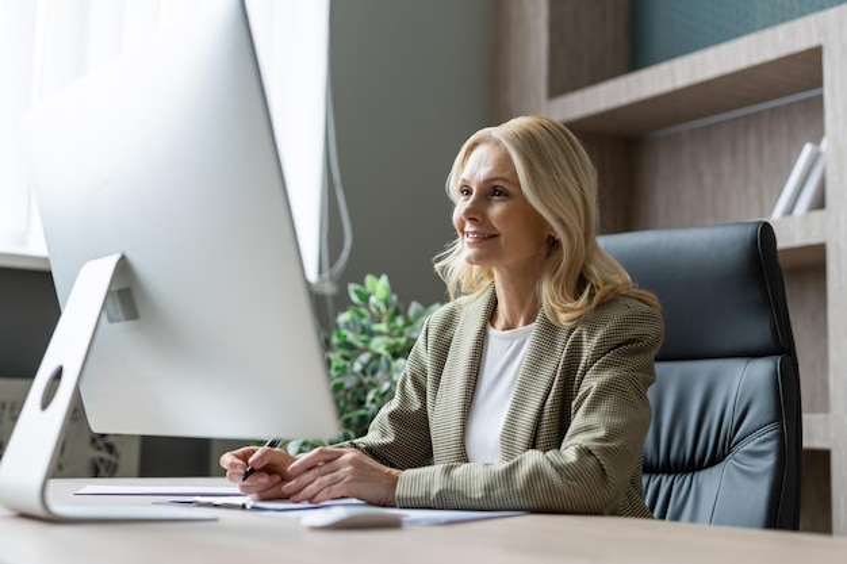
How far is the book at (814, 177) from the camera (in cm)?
281.4
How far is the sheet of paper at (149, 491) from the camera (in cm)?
146.8
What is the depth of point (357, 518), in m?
1.06
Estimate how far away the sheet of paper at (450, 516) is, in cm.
118.6
